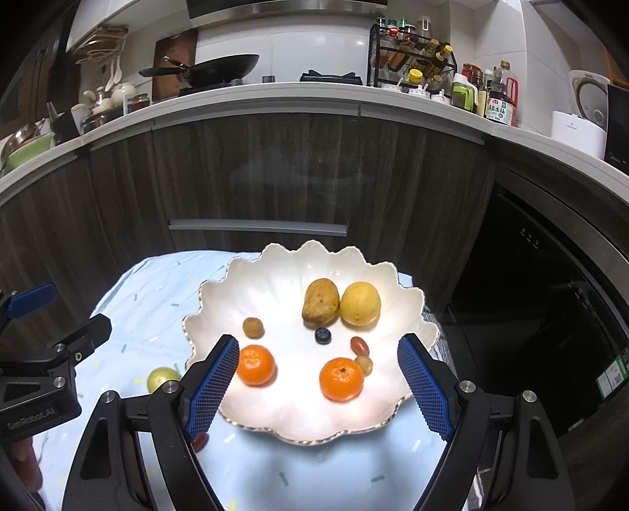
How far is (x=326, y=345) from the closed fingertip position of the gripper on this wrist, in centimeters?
17.5

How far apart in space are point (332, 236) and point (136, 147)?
2.271ft

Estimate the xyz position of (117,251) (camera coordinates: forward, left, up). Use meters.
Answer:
(0.762, 0.848, 0.083)

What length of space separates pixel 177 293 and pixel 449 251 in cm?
75.0

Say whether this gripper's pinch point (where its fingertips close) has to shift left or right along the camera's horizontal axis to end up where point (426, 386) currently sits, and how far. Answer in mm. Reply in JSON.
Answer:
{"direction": "right", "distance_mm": 40}

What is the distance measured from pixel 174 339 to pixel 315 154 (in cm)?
50.9

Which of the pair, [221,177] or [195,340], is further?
[221,177]

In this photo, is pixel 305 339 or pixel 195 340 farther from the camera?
pixel 305 339

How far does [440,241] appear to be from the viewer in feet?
2.232

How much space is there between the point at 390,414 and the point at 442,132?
0.625 meters

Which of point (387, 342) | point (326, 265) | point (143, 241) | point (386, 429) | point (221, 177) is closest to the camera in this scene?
point (386, 429)

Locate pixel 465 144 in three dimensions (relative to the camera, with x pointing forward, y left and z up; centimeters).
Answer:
(49.2, -39.2, 33.8)

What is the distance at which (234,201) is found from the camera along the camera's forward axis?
0.642 metres

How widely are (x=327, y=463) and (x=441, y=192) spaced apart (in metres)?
0.664

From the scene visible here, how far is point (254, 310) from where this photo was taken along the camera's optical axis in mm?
328

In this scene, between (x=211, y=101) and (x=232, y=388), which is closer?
(x=232, y=388)

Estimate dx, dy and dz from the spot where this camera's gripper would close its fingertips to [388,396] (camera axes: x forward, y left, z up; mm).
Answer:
(87, -71, -91)

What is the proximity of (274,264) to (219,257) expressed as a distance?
150 millimetres

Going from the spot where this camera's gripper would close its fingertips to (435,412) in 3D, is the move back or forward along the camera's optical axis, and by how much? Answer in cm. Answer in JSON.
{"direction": "back", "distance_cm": 6.1}

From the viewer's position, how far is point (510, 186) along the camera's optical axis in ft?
1.421

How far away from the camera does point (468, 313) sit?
647mm

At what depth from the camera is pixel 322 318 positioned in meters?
0.302

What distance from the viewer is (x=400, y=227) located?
2.177 ft

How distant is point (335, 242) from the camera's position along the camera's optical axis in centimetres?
70.8

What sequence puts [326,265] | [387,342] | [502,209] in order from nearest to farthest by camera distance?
[387,342], [326,265], [502,209]

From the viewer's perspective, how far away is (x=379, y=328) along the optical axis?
31.2cm

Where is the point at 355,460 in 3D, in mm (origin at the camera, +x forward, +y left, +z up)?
(183, -37, -186)
